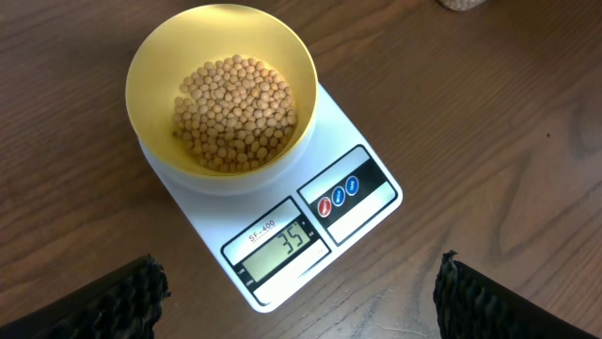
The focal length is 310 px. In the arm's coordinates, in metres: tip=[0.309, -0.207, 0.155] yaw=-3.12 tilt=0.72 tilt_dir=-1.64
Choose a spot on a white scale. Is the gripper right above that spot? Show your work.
White scale: pixel (277, 231)
Where the gripper would land: (286, 262)
Offset right in the picture ≈ -0.009 m
Offset up in the picture ≈ 0.023 m
Picture right, in the arm's axes = (cos(yaw), sin(yaw)) = (cos(-3.12), sin(-3.12)) = (-1.000, -0.022)
Picture up, in the arm's axes = (-sin(yaw), cos(yaw)) = (0.022, -1.000)
Move = offset right · picture right + offset up · picture up = -0.009 · (-1.000, -0.022) + 0.023 · (0.022, -1.000) = (0.010, -0.023) m
Goal = tip + move = (0.309, -0.207) + (0.010, -0.023) = (0.319, -0.230) m
Length of the move = √(0.010² + (-0.023)²) = 0.025 m
Lined up (within 0.02 m)? 0.025 ≥ 0.02, so no
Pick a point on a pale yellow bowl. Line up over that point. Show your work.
Pale yellow bowl: pixel (213, 32)
Where the gripper would land: (286, 262)
Offset right in the picture ≈ -0.058 m
Offset up in the picture ≈ 0.157 m
Picture right, in the arm's axes = (cos(yaw), sin(yaw)) = (cos(-3.12), sin(-3.12)) = (-1.000, -0.022)
Picture up, in the arm's axes = (-sin(yaw), cos(yaw)) = (0.022, -1.000)
Move = offset right · picture right + offset up · picture up = -0.058 · (-1.000, -0.022) + 0.157 · (0.022, -1.000) = (0.061, -0.156) m
Goal = tip + move = (0.309, -0.207) + (0.061, -0.156) = (0.370, -0.363) m
Length of the move = √(0.061² + (-0.156)²) = 0.168 m
Lined up to begin with (within 0.02 m)? 0.168 ≥ 0.02, so no
